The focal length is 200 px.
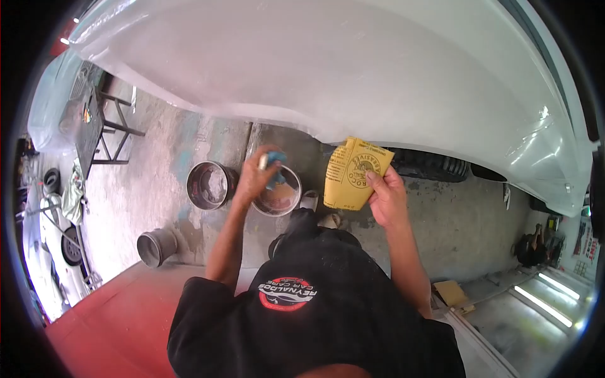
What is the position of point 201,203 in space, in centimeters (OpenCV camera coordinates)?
(-76.3, 4.9, 114.5)

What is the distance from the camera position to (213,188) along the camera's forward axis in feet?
4.120

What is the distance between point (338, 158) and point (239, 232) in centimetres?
27.4

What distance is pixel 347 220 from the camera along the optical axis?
1495 millimetres

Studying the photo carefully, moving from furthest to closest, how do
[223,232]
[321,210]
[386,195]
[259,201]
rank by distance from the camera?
1. [321,210]
2. [259,201]
3. [223,232]
4. [386,195]

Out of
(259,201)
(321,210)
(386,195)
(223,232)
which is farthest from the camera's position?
(321,210)

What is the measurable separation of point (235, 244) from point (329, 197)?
238mm

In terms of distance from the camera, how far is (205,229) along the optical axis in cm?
146.2

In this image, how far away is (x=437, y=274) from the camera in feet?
5.252

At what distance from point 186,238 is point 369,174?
1775mm

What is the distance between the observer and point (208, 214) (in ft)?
4.709

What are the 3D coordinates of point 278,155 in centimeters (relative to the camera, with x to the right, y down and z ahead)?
(-8.6, -9.6, 44.3)

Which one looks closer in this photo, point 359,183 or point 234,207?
point 359,183

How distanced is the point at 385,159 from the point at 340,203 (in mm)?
118

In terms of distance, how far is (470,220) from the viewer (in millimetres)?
1592

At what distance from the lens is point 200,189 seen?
1.222m

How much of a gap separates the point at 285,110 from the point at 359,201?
0.358 metres

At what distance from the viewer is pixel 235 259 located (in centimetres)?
40.5

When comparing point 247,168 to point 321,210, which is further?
point 321,210

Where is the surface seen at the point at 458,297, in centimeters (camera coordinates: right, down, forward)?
(154.8, 110.0, 146.0)

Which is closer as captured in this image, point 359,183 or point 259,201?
point 359,183

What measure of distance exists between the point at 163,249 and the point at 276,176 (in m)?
1.516

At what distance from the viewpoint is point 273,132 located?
1.367 metres
